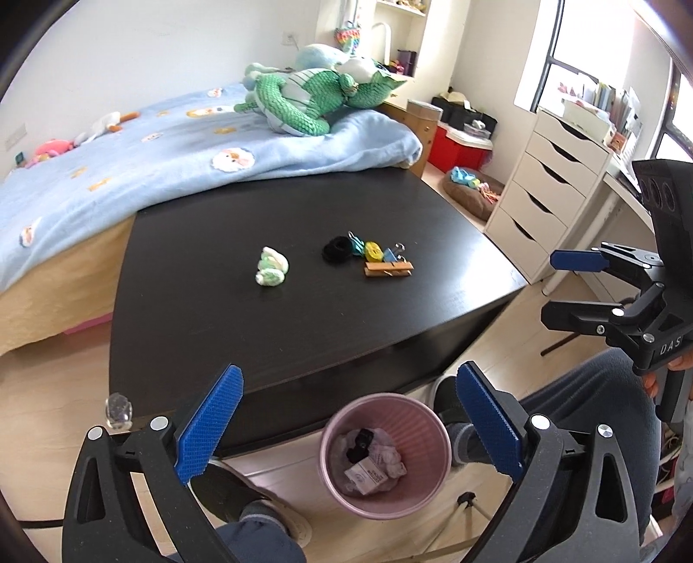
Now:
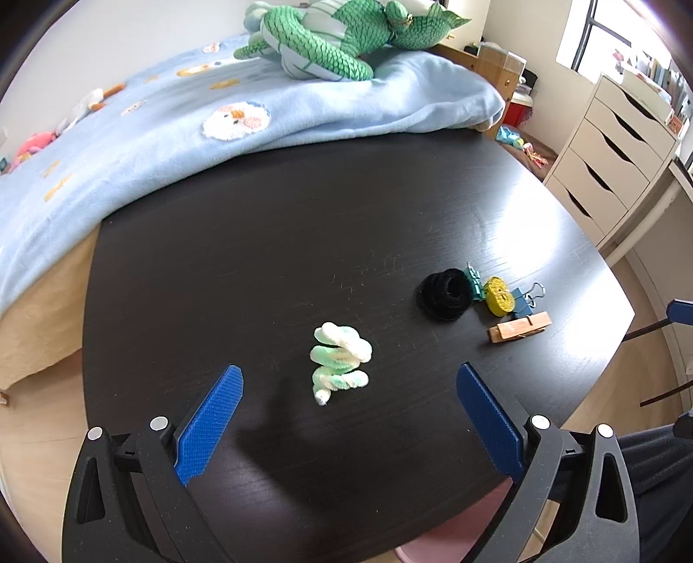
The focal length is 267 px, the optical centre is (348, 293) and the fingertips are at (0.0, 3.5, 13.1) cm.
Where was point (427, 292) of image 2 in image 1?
[326, 248]
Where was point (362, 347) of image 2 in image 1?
[281, 258]
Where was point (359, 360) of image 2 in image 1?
[279, 264]
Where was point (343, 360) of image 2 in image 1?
[271, 262]
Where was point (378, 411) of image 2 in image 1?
[289, 297]
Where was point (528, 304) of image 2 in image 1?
[393, 256]
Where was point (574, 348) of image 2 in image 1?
[437, 288]
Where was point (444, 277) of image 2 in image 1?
[335, 239]
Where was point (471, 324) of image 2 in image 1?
[353, 267]
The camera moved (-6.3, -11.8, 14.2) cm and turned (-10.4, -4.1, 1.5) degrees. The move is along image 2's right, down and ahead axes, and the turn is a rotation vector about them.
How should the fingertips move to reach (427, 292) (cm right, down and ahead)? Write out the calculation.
In image 1: (326, 248)
Lens distortion: small
With the camera's turn undone = (326, 248) rotated by (10.4, 4.1, -1.5) degrees = (343, 197)
Parallax in y = 197 - 292 = -95 px
Pixels from centre = 197 - 293 = -96 px
Depth = (focal length * move down - pixels from centre * move ahead) / parallax = (267 * (-11.8) - (-96) * 14.2) / (-95) = (-3150.6 - (-1363.2)) / (-95) = -1787.4 / (-95) = 18.8 cm
Right of the camera: about 5.7 cm
Down from the camera: about 0.0 cm
Offset = (right, down, depth) - fingertips = (5.7, 0.0, 18.8) - (0.0, 3.5, 13.1) = (5.7, -3.5, 5.7) cm
Between the fingers? no
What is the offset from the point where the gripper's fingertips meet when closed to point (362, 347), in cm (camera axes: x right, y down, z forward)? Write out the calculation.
In image 1: (281, 258)
Lens distortion: small
With the camera's turn undone = (281, 258) rotated by (10.4, 4.1, -1.5) degrees = (297, 209)
Parallax in y = 209 - 347 = -138 px
Pixels from centre = 209 - 293 = -84 px
Depth = (focal length * move down - pixels from centre * move ahead) / parallax = (267 * (-11.8) - (-84) * 14.2) / (-138) = (-3150.6 - (-1192.8)) / (-138) = -1957.8 / (-138) = 14.2 cm
Right of the camera = (x - centre x) * depth / focal length = (362 - 348) * 14.2 / 267 = 0.7 cm
Down from the camera = (y - centre y) * depth / focal length = (347 - 293) * 14.2 / 267 = 2.9 cm
Offset = (right, down, depth) - fingertips = (0.7, 2.9, 14.2) - (0.0, 3.5, 13.1) = (0.7, -0.6, 1.1) cm
Between the fingers? maybe
